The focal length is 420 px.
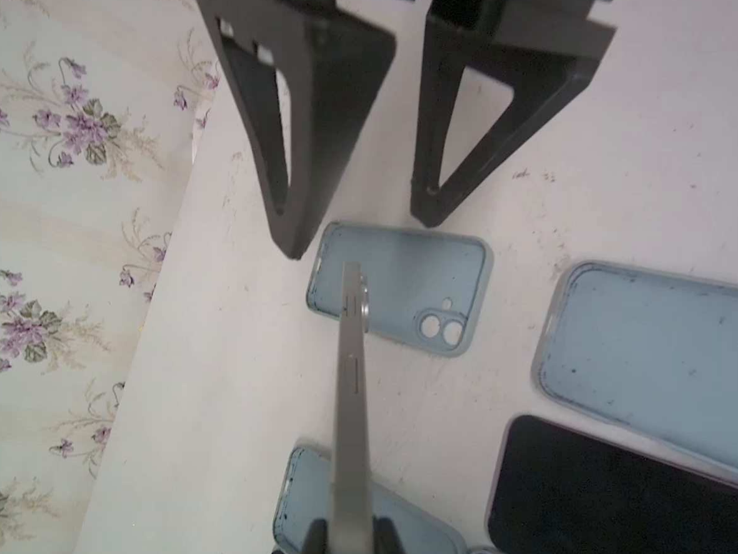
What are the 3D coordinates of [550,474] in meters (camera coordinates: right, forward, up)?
(0.095, 0.220, -0.098)

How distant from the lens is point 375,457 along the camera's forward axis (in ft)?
0.950

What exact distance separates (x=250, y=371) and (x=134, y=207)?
0.970 feet

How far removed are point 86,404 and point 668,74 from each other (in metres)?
0.656

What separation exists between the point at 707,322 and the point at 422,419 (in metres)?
0.159

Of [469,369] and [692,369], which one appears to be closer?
[692,369]

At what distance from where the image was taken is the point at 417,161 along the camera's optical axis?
18.7cm

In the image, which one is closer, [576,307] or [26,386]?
[576,307]

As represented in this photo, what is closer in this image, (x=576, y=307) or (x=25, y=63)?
(x=576, y=307)

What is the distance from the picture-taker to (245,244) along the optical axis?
436mm

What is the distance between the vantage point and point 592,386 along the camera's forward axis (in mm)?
223

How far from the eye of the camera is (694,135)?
0.227 meters

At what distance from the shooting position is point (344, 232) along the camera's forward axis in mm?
356

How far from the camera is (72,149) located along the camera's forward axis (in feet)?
1.604

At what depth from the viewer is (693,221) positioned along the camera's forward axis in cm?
21.7

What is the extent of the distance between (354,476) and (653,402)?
18.9 cm

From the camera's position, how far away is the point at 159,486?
43.6 cm

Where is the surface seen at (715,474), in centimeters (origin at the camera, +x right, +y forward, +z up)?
(15.2, 18.7, -8.2)

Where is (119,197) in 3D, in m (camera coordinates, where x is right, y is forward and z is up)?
(-0.317, 0.526, 0.093)

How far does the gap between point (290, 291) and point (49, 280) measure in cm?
32.8

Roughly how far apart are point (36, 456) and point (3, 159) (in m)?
0.332

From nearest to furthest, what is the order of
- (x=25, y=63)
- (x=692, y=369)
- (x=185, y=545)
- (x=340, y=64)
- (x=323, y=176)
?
(x=340, y=64) < (x=323, y=176) < (x=692, y=369) < (x=185, y=545) < (x=25, y=63)

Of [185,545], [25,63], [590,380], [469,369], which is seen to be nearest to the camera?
[590,380]
